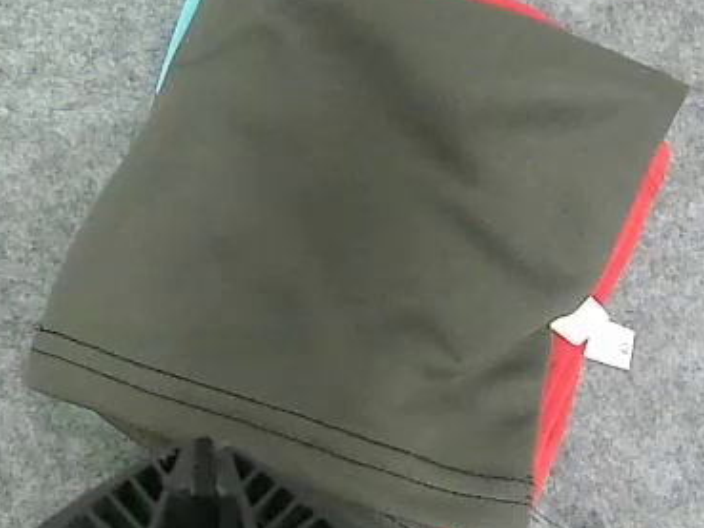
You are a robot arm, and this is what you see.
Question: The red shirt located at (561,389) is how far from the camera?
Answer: 28.0 cm

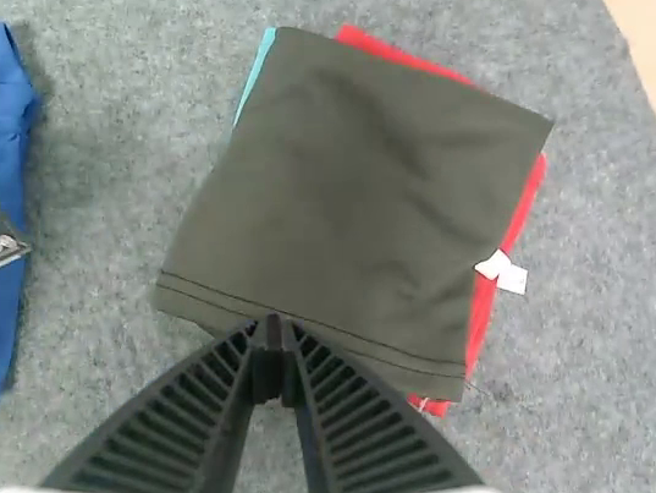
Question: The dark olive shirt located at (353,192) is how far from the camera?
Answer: 28.3 cm

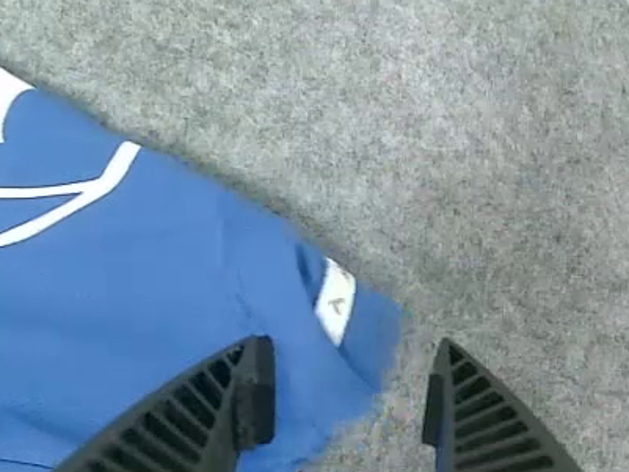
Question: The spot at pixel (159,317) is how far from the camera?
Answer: 21.3 cm

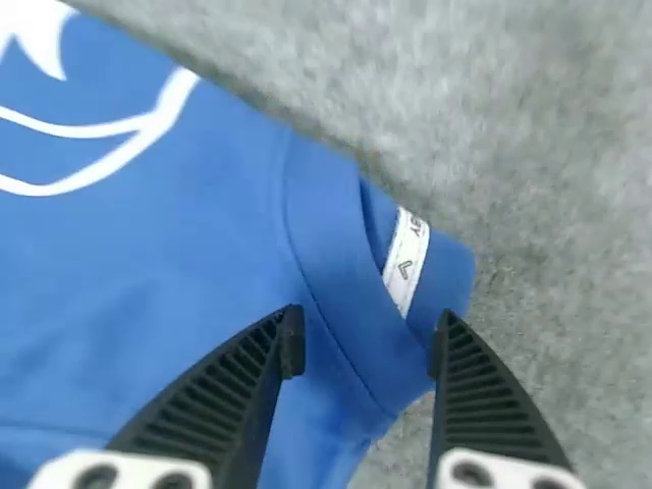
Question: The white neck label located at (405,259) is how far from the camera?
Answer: 13.6 cm

